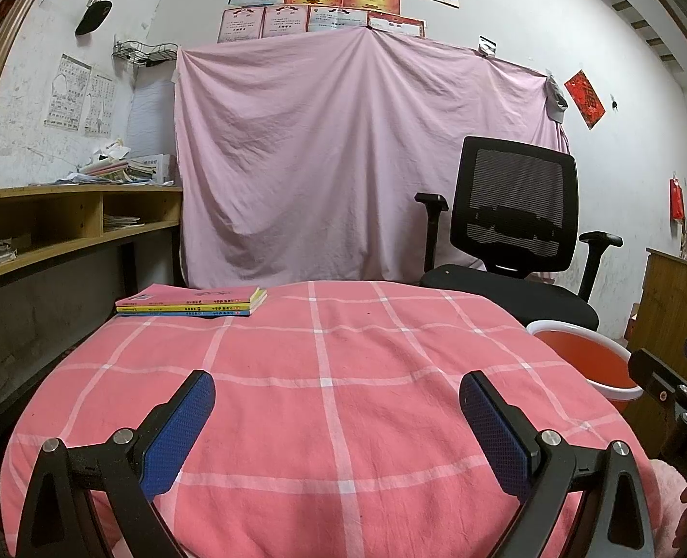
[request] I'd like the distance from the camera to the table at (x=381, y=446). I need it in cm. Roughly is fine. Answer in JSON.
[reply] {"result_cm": 18}
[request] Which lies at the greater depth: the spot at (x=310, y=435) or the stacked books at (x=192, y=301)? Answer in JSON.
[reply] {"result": "stacked books at (x=192, y=301)"}
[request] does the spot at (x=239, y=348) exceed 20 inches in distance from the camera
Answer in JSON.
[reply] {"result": false}
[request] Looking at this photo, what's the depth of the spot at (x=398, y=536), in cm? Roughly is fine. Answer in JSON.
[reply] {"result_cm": 11}
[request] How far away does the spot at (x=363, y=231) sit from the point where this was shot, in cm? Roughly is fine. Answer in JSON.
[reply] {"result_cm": 118}
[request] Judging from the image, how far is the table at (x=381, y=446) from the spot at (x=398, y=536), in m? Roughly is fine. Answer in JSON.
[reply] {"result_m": 0.07}
